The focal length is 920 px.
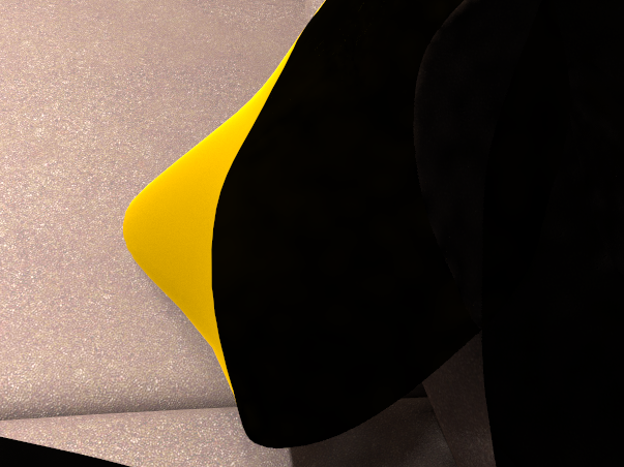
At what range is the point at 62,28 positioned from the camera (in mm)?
1233

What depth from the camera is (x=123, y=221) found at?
105cm

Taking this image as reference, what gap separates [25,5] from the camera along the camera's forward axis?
4.10ft

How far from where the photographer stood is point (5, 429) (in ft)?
2.84

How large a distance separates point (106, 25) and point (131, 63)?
9 cm

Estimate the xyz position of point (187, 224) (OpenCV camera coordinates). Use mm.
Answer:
(-125, -9, 914)

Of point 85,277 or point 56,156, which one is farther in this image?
point 56,156

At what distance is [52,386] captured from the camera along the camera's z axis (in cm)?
91

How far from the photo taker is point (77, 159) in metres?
1.08

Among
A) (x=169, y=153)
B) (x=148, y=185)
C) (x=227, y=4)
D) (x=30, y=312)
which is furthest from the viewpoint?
(x=227, y=4)

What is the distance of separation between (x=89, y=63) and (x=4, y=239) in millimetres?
315

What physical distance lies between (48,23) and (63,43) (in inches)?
2.0

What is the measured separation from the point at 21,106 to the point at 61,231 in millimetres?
201

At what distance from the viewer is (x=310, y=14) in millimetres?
1423

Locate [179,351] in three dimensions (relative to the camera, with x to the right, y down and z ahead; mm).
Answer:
(-140, 125, 967)

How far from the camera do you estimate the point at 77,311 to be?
0.96m

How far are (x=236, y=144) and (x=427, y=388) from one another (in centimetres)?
34

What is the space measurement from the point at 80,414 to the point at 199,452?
0.13 metres

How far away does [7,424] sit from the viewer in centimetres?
87

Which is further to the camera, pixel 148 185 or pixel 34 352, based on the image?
pixel 148 185

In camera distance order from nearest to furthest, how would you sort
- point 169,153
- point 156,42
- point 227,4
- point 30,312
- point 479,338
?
point 479,338 < point 30,312 < point 169,153 < point 156,42 < point 227,4

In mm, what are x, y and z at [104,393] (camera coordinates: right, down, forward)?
(-211, 162, 925)

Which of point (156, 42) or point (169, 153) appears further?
point (156, 42)
